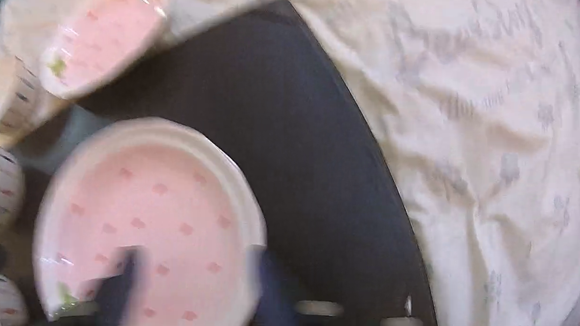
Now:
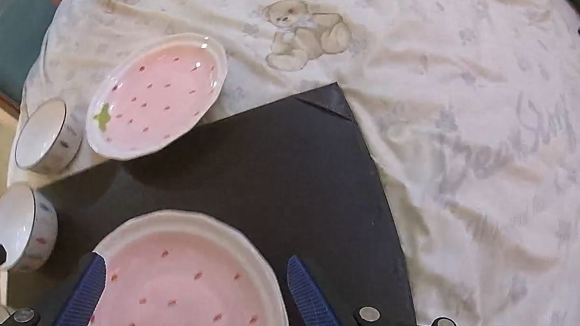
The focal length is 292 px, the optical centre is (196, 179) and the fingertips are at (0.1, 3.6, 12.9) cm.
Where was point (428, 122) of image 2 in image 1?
[378, 13]
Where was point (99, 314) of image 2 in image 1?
[66, 252]
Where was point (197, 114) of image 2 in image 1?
[147, 41]
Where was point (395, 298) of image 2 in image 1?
[376, 189]
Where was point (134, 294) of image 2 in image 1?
[98, 222]
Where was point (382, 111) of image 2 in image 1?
[329, 10]
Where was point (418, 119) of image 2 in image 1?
[367, 13]
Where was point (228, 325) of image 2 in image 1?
[199, 235]
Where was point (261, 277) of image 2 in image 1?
[225, 174]
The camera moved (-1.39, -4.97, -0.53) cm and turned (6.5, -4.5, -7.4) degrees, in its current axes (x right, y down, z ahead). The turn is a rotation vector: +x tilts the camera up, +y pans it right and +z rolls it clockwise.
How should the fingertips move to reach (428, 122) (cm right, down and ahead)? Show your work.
Same point in image 1: (378, 13)
Lens distortion: too large to triangulate
Depth ≈ 19.2 cm
Right of the camera ≈ 20.3 cm
Down from the camera ≈ -5.0 cm
From the fingertips = (right, down, depth) − fingertips = (20.3, -5.0, 19.2) − (0.1, 3.6, 12.9) = (20.2, -8.6, 6.3) cm
Between the fingers? no
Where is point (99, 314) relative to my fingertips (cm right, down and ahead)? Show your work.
Same point in image 1: (66, 252)
Lens distortion: too large to triangulate
Depth ≈ 24.5 cm
Right of the camera ≈ -9.2 cm
Down from the camera ≈ 12.8 cm
From the fingertips = (right, down, depth) − fingertips = (-9.2, 12.8, 24.5) − (0.1, 3.6, 12.9) = (-9.3, 9.2, 11.6) cm
Between the fingers? no
